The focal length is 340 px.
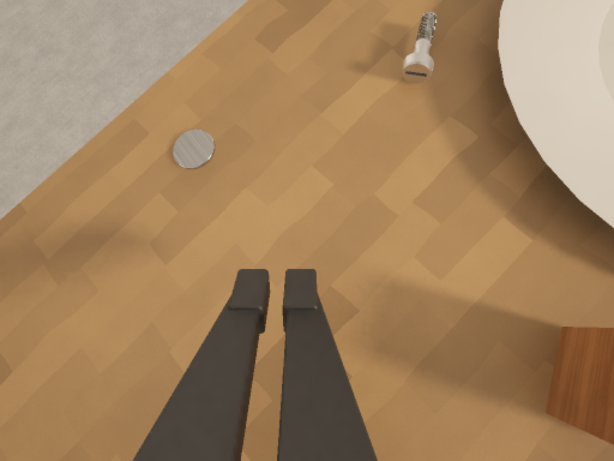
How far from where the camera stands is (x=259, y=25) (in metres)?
0.20

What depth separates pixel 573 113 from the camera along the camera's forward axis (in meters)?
0.15

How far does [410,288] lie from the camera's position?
14.9cm

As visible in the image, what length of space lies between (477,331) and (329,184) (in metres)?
0.09

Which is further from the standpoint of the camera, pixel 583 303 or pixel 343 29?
pixel 343 29

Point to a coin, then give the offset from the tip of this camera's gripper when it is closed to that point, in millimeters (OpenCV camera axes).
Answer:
[193, 149], offset (-51, -61, 66)

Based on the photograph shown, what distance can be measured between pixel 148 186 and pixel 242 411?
14.3 cm

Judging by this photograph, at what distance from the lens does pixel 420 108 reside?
0.563ft

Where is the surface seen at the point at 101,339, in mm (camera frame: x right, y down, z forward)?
(-99, 52, 161)

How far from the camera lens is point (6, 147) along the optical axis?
3.326ft

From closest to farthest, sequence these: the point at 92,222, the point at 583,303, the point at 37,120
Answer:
the point at 583,303, the point at 92,222, the point at 37,120

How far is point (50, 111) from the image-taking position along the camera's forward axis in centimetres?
102.9

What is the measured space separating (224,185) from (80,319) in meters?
0.10

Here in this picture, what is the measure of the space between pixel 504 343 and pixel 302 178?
0.379 feet

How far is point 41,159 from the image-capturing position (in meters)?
0.99

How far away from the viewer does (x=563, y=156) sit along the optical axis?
14.2 centimetres

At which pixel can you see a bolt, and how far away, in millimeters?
(420, 60), 161 millimeters

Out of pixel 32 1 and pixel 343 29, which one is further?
pixel 32 1

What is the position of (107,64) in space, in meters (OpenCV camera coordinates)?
(-0.625, -0.520, 1.050)
